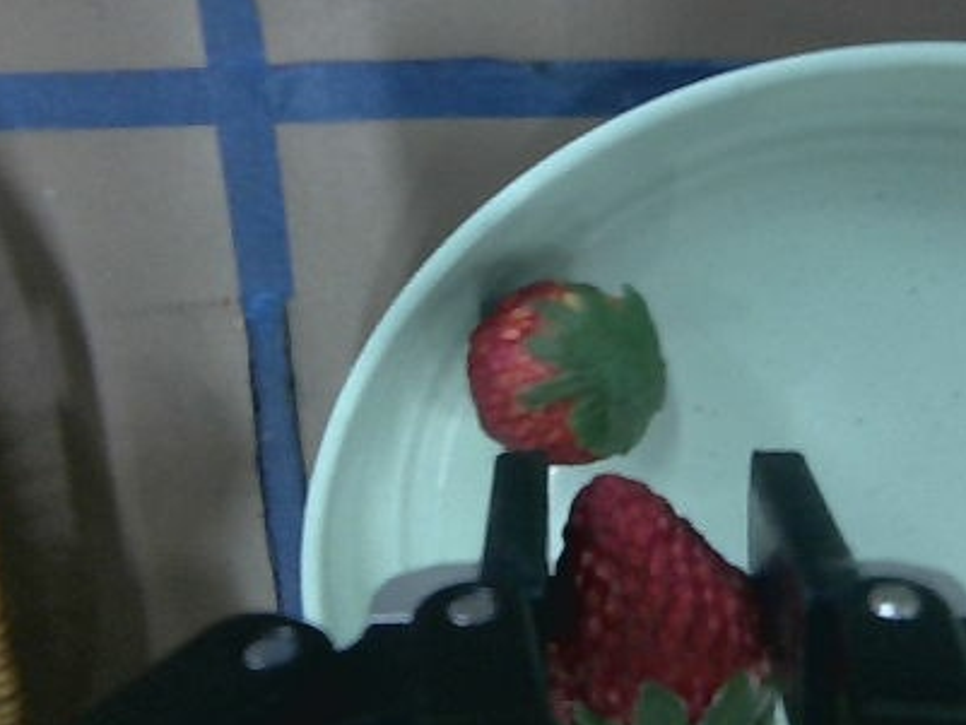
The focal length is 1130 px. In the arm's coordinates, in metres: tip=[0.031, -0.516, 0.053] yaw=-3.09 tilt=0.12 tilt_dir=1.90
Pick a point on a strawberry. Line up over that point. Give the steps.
Strawberry: at (567, 369)
Where the gripper would land: (654, 518)
Offset right in the picture: about -0.011 m
Offset up in the picture: about 0.016 m
Picture right, in the arm's axes = (cos(yaw), sin(yaw)) = (cos(-3.09), sin(-3.09)) = (-0.999, -0.052)
Picture up, in the arm's axes = (-sin(yaw), cos(yaw)) = (0.052, -0.999)
Move = offset right * picture right + offset up * picture up = -0.011 * (-0.999, -0.052) + 0.016 * (0.052, -0.999) = (0.012, -0.015) m
Target = tip + move = (0.031, -0.516) + (0.012, -0.015) = (0.043, -0.531) m
Length of the move = sqrt(0.012^2 + (-0.015)^2) = 0.019 m
Already lined up (within 0.02 m)? 0.019 < 0.02, so yes
